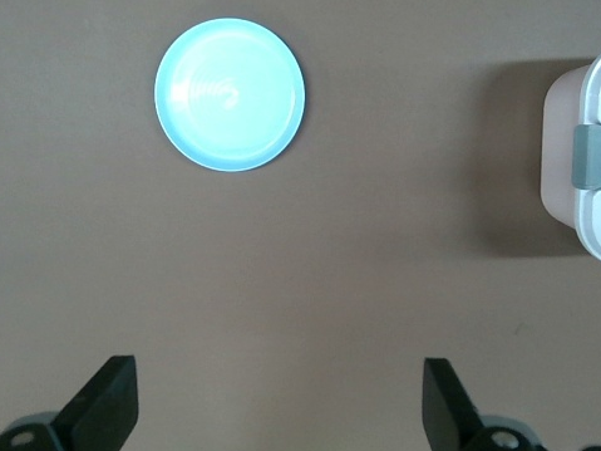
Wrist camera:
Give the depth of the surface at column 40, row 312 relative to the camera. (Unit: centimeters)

Around 67.4 centimeters.

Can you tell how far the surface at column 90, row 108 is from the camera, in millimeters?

Around 615 millimeters.

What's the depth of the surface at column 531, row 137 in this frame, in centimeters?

Around 62.3 centimeters.

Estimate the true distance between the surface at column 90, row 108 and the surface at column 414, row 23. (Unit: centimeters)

Around 42.3 centimeters.

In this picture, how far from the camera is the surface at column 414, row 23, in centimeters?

Around 59.2 centimeters.

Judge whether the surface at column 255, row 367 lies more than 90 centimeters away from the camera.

No.

